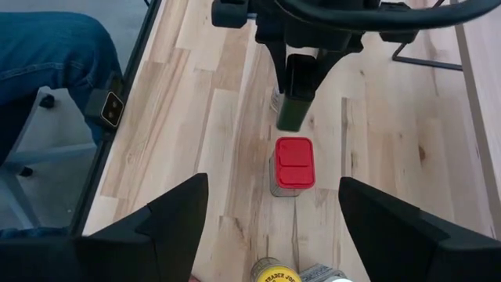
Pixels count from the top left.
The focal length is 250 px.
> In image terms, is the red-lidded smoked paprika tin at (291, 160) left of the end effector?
No.
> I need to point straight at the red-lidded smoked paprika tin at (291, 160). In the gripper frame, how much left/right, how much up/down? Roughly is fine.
Go 0.04 m right and 0.08 m down.
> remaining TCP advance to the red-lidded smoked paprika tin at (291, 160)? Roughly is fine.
Roughly 0.19 m ahead of the tips.
